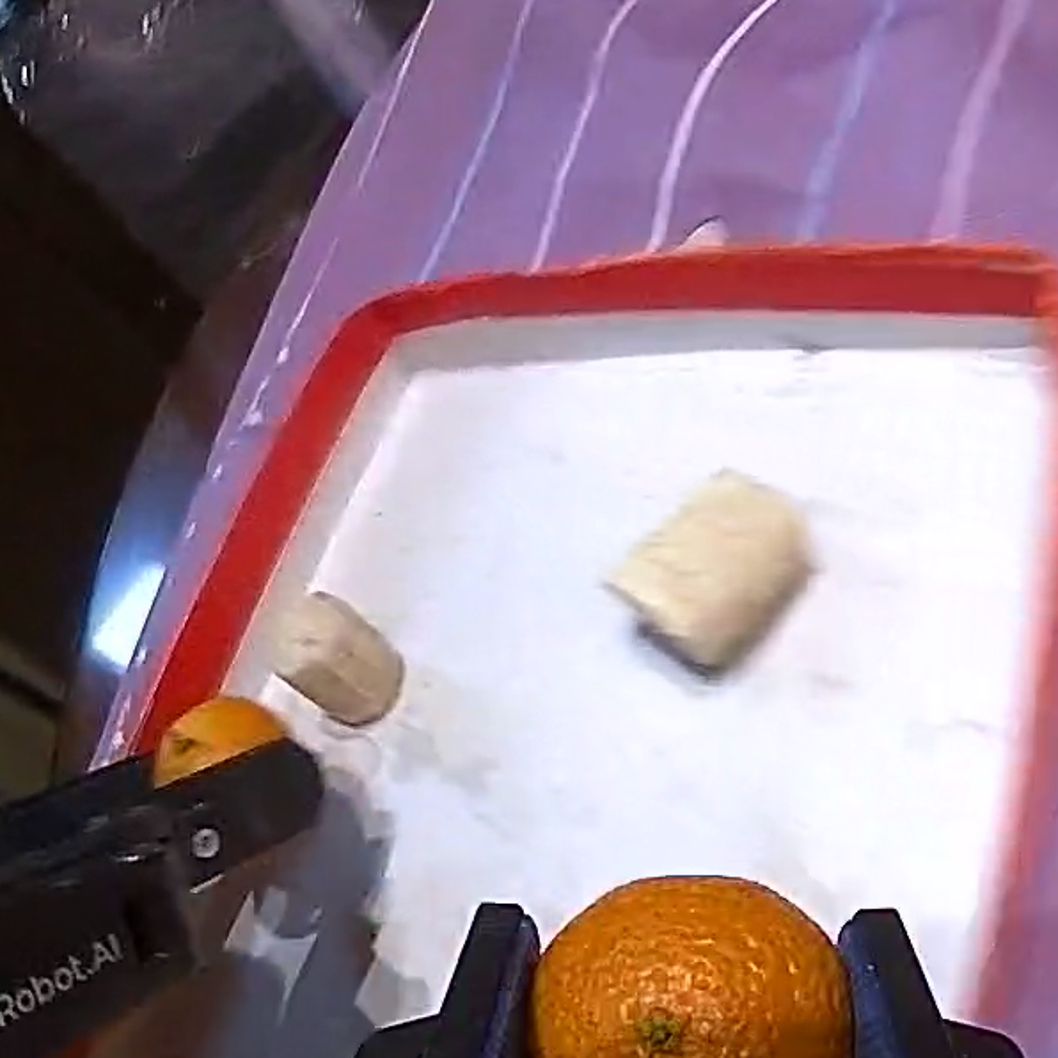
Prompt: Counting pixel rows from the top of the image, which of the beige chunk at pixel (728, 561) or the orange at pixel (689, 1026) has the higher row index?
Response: the orange

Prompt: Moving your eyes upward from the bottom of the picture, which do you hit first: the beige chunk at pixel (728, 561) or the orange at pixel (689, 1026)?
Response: the orange

